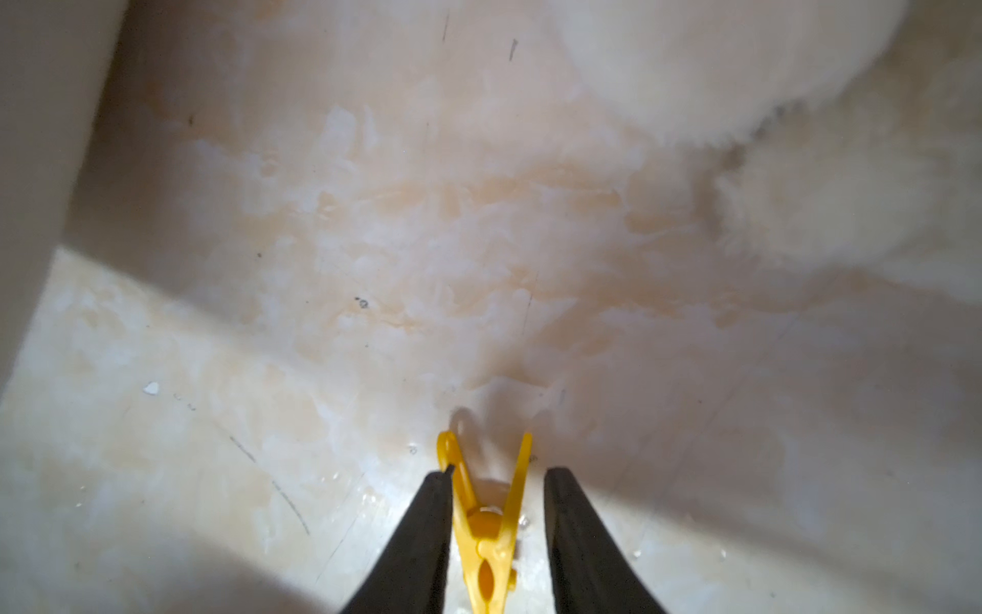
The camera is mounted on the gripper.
Could you estimate how far the yellow clothespin near x=487, y=536 is from the fingertips of the gripper?
0.7 in
